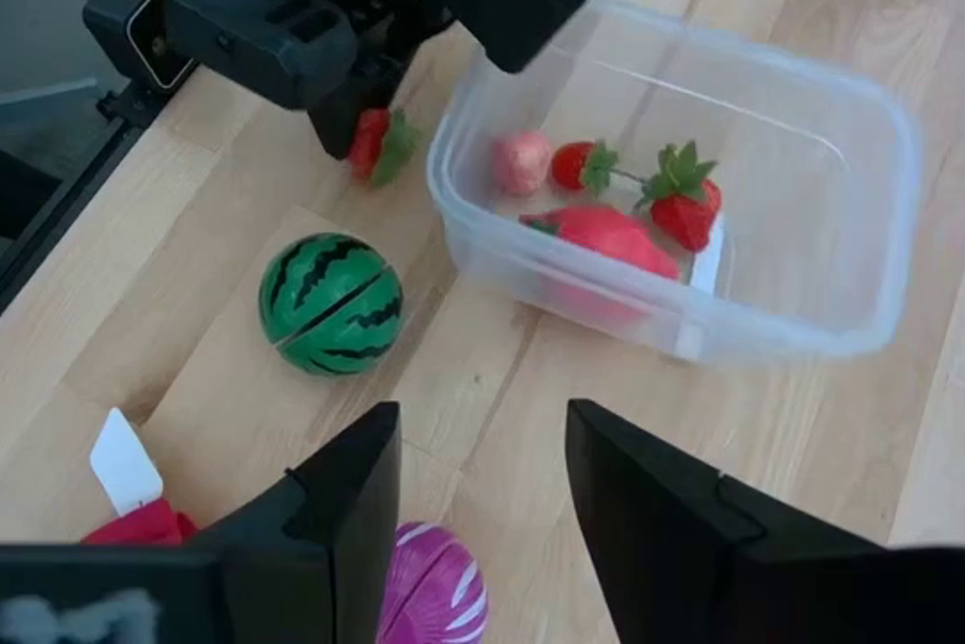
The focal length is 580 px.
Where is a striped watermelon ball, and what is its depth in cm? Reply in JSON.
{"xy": [329, 297], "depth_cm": 22.5}
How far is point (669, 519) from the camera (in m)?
0.069
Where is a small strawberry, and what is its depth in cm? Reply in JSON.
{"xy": [585, 161], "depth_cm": 28.2}
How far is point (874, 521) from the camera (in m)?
0.267
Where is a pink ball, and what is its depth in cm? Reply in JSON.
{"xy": [524, 151], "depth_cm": 27.8}
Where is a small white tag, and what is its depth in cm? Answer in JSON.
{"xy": [124, 467], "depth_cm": 24.7}
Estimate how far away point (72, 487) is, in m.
0.258
